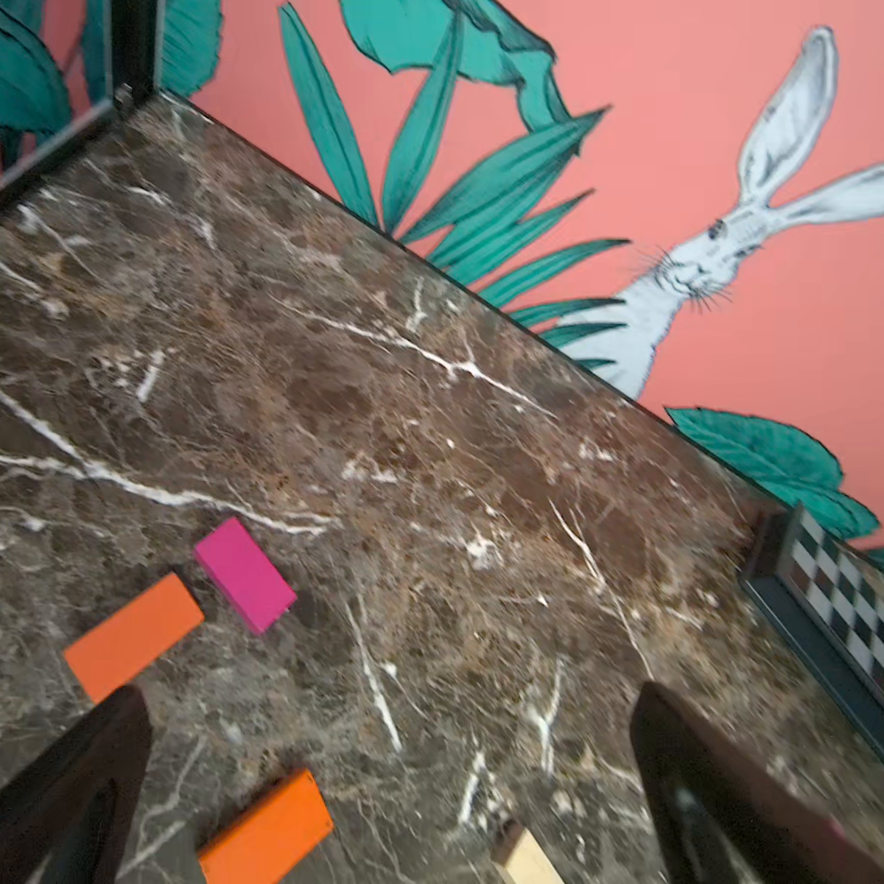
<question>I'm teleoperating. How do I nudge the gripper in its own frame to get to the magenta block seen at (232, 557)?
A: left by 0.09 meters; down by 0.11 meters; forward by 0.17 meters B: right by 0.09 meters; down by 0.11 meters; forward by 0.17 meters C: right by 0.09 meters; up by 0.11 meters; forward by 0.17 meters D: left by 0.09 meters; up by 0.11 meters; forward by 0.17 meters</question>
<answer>A</answer>
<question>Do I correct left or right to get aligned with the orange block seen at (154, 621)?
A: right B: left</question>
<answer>B</answer>
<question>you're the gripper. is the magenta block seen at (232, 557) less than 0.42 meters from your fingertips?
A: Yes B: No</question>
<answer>A</answer>
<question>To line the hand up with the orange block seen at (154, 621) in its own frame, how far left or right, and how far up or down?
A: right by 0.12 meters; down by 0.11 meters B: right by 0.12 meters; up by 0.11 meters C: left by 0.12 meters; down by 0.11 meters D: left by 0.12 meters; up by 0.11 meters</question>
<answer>C</answer>
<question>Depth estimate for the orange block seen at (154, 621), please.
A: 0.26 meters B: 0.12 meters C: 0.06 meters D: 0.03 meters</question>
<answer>A</answer>
